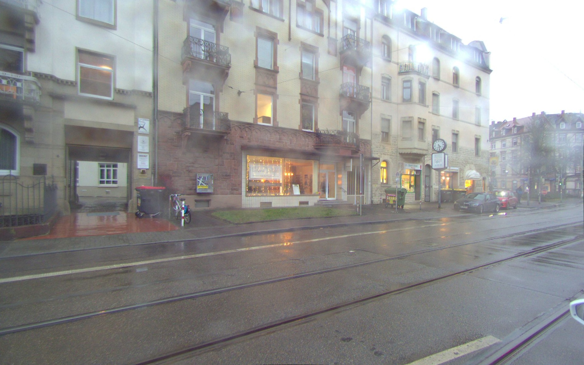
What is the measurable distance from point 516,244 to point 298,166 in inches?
806

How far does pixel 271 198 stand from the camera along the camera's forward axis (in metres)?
19.4

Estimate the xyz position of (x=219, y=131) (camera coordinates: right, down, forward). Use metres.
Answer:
(-4.11, -2.82, 16.46)

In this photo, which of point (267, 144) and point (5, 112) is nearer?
point (5, 112)

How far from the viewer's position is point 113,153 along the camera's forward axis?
65.6 ft

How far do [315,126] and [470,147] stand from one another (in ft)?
74.8

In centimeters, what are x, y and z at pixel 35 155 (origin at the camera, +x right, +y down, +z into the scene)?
(-1085, -116, 1255)

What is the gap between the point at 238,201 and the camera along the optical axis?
18.0 metres

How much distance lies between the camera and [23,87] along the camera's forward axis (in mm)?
12216

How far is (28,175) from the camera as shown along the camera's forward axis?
40.7ft

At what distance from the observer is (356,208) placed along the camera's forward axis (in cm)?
1656

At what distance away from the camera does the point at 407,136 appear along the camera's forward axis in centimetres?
2631

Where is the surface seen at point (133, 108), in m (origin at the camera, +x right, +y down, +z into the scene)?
(-7.88, -3.59, 14.72)

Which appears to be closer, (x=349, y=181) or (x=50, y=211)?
(x=50, y=211)

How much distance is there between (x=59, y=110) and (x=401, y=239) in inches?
582

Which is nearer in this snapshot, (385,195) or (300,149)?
(300,149)

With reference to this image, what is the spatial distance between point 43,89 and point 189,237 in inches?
354

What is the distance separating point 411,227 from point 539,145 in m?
51.0

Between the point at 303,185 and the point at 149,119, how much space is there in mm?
13178

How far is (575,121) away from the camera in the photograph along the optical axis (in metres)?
74.6

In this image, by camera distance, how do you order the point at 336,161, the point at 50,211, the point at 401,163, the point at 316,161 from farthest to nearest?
the point at 401,163, the point at 336,161, the point at 316,161, the point at 50,211

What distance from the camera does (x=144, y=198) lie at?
41.8ft

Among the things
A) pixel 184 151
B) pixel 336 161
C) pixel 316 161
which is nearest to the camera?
pixel 184 151
